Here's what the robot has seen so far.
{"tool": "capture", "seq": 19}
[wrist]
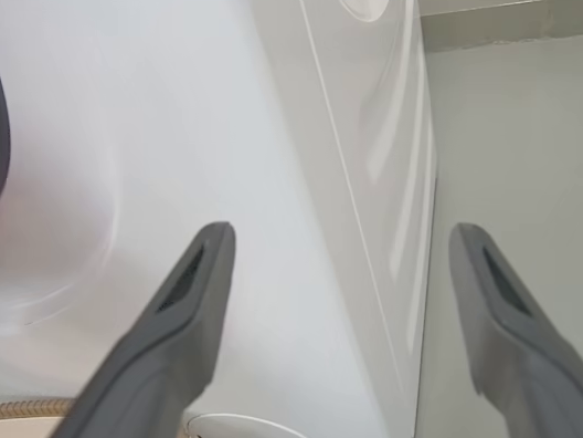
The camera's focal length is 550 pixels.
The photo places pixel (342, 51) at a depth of 0.277 m.
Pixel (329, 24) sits 0.254 m from the camera.
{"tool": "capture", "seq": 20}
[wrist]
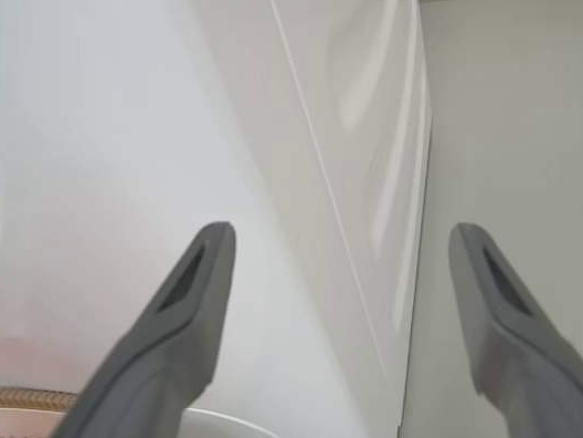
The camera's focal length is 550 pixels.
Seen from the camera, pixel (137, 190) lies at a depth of 0.190 m.
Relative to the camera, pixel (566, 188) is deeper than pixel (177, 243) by 0.326 m.
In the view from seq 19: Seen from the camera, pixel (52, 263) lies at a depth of 0.347 m.
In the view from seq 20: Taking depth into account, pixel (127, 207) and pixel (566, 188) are 0.478 m apart.
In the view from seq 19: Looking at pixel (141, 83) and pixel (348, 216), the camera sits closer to pixel (141, 83).
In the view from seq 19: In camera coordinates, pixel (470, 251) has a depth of 0.091 m.
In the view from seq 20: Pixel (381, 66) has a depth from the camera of 0.354 m.
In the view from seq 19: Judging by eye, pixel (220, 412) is 0.396 m from the camera.
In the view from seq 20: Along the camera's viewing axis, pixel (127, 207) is 0.198 m out.
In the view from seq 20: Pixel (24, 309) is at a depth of 0.283 m.
